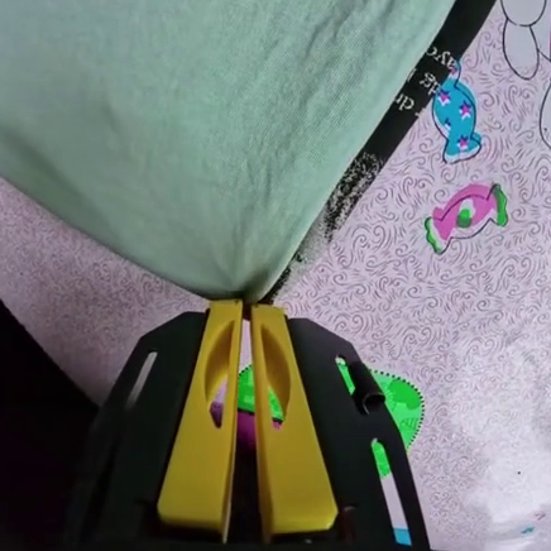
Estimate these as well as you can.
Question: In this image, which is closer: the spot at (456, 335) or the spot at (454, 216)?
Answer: Pretty sure it's the spot at (454, 216).

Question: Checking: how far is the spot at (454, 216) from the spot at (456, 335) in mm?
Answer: Roughly 67 mm in a straight line.

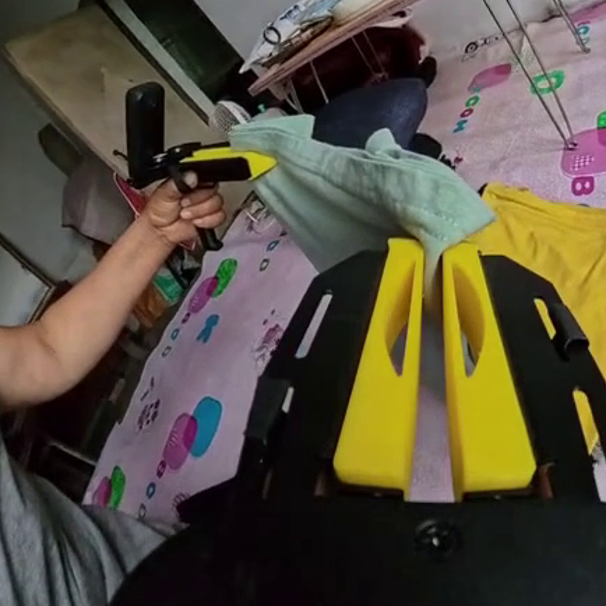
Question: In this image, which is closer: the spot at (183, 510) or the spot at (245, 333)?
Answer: Pretty sure it's the spot at (183, 510).

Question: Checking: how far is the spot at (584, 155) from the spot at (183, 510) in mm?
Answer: Roughly 1297 mm in a straight line.

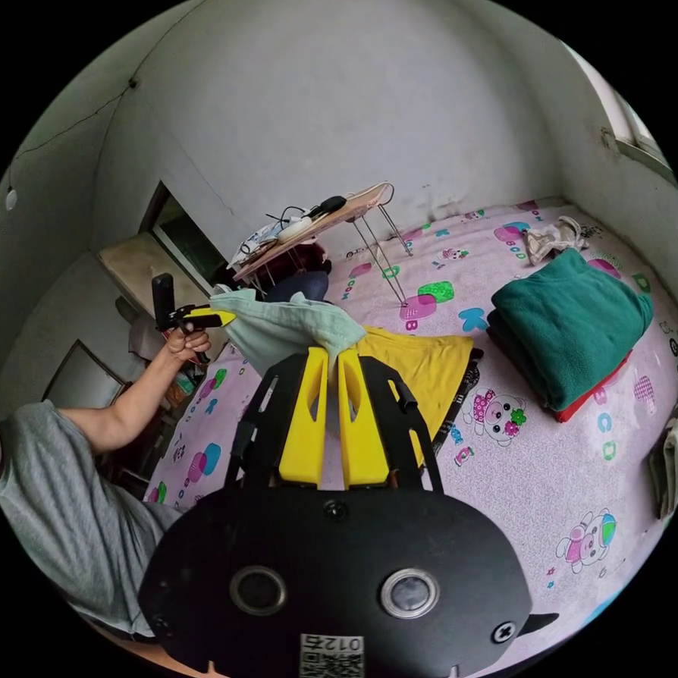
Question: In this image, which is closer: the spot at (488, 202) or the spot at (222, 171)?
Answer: Pretty sure it's the spot at (488, 202).

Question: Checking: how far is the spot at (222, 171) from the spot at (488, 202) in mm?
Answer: Roughly 2254 mm in a straight line.

